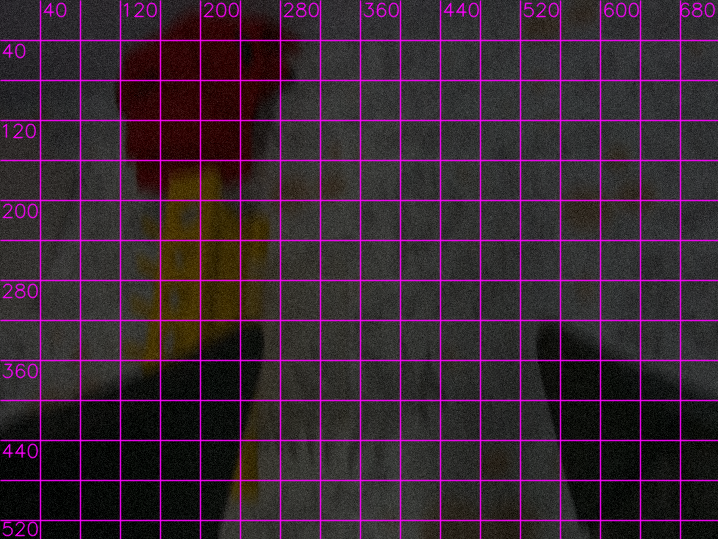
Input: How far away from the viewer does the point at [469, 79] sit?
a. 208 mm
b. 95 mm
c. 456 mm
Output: c.
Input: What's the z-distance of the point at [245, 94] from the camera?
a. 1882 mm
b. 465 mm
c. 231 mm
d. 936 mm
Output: b.
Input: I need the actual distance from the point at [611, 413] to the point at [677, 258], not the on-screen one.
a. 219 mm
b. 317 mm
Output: b.
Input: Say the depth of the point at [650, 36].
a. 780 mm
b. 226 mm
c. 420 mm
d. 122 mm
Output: c.
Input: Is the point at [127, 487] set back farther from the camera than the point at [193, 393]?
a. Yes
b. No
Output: b.
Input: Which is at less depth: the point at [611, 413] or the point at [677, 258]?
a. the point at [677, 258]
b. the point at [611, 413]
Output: b.
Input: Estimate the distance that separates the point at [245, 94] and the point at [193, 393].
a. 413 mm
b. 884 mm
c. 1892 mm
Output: a.
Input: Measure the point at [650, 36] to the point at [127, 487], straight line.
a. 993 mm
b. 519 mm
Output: b.
